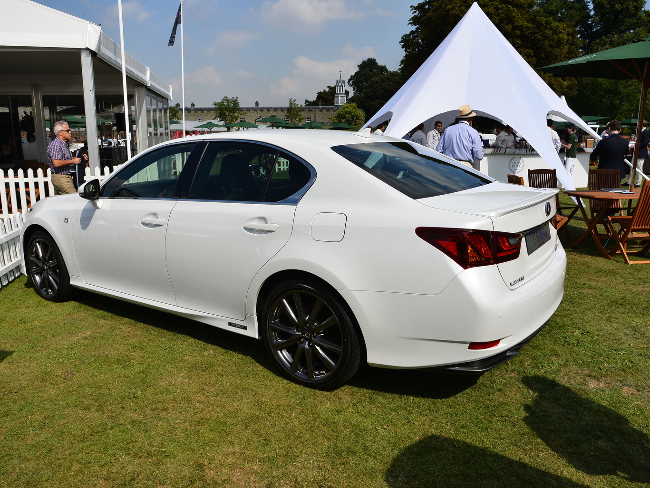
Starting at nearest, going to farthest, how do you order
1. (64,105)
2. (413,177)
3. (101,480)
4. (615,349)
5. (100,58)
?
(101,480) → (413,177) → (615,349) → (100,58) → (64,105)

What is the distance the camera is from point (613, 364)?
12.6 feet

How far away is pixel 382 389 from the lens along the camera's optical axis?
3.51 m

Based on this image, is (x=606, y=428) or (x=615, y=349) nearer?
(x=606, y=428)

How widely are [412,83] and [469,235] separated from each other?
34.6ft

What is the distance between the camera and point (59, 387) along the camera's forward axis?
11.7 feet

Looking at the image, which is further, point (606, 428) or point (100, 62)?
point (100, 62)

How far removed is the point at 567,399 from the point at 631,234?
5.56 meters

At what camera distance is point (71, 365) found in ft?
12.8

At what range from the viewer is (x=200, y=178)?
403 cm

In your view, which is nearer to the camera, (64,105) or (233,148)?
(233,148)

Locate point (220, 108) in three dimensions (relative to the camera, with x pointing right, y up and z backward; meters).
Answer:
(-12.16, 15.75, -60.84)

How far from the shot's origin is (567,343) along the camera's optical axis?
165 inches

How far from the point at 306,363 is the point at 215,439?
0.79 m

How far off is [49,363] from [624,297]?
5378 mm

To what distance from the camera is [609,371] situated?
3.73 metres

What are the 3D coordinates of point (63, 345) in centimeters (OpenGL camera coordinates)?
(-212, -83, -425)

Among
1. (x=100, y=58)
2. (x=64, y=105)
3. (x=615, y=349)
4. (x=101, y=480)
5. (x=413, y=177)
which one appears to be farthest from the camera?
(x=64, y=105)

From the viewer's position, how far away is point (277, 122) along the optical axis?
38832 mm

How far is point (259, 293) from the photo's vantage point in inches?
142

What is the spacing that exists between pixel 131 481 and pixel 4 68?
1495 cm

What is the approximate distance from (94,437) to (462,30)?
1199 cm

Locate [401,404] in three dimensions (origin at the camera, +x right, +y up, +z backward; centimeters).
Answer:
(48, -102, -331)
